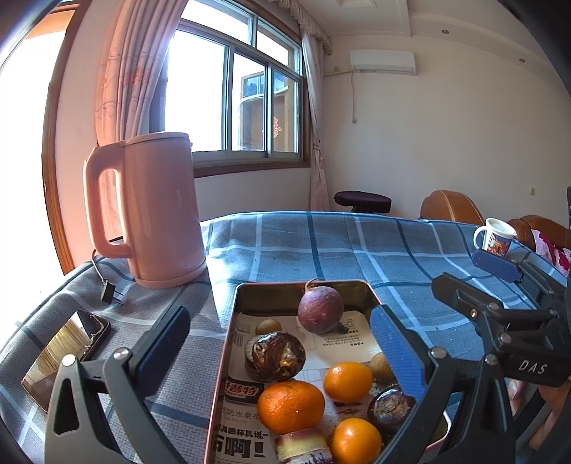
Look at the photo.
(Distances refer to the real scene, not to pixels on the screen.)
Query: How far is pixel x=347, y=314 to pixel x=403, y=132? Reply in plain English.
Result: A string stretched from pixel x=347, y=314 to pixel x=403, y=132 would measure 2531 millimeters.
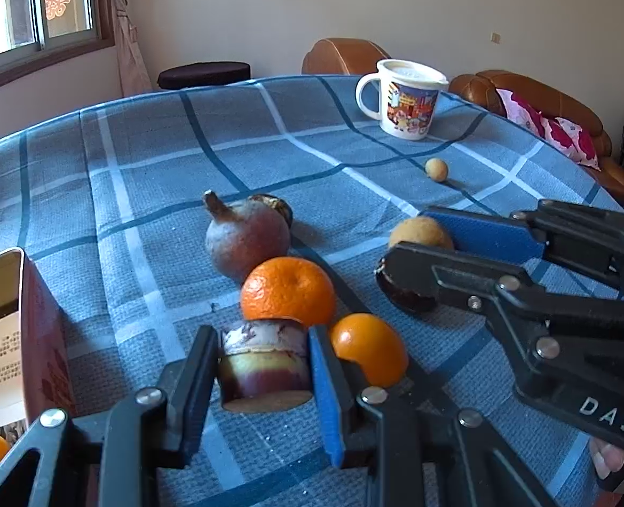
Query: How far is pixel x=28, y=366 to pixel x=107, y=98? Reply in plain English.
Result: A string stretched from pixel x=28, y=366 to pixel x=107, y=98 would measure 2240 millimeters.
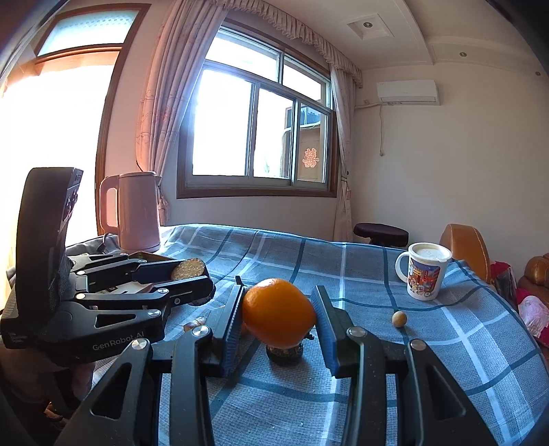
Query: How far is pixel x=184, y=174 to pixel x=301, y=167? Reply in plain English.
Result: A string stretched from pixel x=184, y=174 to pixel x=301, y=167 would measure 1306 millimeters.
